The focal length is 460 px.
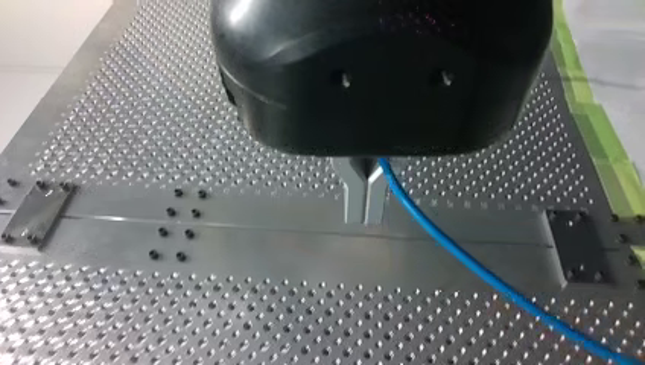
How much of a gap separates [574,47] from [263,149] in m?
0.566

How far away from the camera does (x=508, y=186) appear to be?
1.921ft

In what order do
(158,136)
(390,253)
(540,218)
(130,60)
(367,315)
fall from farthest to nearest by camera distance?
(130,60)
(158,136)
(540,218)
(390,253)
(367,315)

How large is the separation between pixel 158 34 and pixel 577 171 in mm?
699

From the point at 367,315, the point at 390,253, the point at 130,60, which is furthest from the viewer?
the point at 130,60

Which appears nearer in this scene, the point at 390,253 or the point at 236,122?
the point at 390,253

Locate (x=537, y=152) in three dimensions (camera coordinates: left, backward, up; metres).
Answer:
(-0.282, -0.624, 0.059)

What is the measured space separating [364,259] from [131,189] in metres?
0.303

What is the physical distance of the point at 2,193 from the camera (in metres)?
0.569

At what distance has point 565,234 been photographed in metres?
0.531

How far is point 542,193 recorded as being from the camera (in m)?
0.577

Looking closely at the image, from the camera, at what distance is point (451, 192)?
0.577m

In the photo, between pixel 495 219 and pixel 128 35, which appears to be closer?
pixel 495 219

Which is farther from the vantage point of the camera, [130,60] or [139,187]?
[130,60]

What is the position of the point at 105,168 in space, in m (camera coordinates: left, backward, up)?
(0.287, -0.601, 0.037)

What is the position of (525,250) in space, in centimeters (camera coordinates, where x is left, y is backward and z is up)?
(-22.3, -52.3, -6.0)

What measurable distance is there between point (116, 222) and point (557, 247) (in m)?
0.506

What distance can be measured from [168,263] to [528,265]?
395 mm

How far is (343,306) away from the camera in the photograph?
1.559 feet

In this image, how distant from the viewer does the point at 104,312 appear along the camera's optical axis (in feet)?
1.541

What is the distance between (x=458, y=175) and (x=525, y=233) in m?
0.110

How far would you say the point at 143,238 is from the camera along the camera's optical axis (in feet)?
1.736

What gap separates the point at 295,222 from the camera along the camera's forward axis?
1.788 feet
